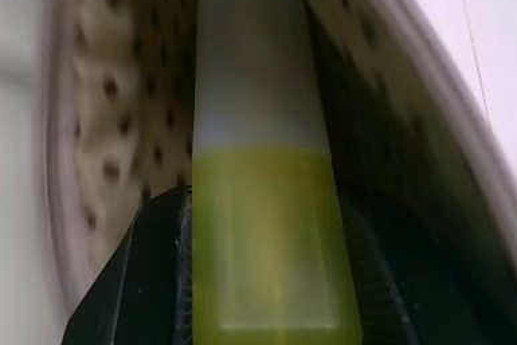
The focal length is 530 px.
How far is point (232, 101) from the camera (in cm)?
9.3
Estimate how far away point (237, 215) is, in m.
0.08
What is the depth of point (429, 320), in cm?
6.2
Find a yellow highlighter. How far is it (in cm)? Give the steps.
Location: (265, 187)
Edges: (194, 149), (328, 147)
Size in the image = √((328 - 194)² + (149 - 147)²) = 134 px
Physical size ≈ 2.3 cm
Distance from the camera = focal length · physical size / size in the image = 530 · 2.3 / 134 = 9.1 cm
